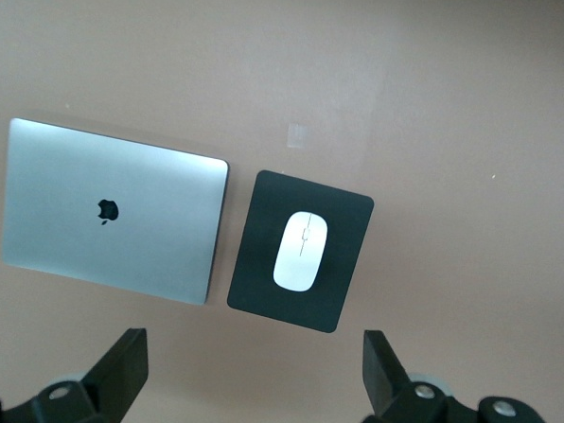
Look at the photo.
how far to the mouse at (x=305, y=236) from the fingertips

34.4 cm

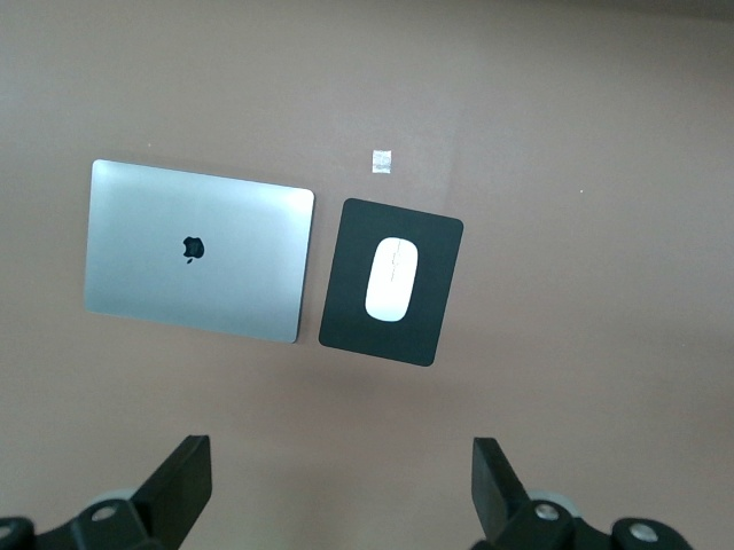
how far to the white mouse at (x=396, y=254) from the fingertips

44.8 cm

